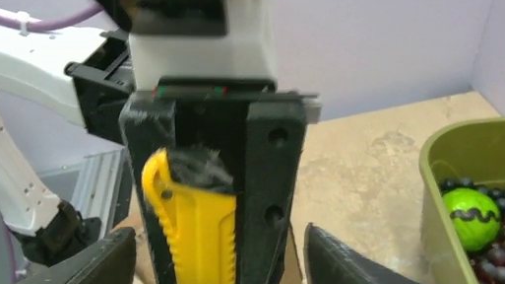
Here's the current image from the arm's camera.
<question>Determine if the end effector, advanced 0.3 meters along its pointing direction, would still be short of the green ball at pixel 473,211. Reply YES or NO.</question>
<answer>NO</answer>
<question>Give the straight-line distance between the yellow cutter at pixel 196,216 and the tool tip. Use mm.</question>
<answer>16</answer>
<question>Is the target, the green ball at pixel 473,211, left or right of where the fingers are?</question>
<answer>right</answer>
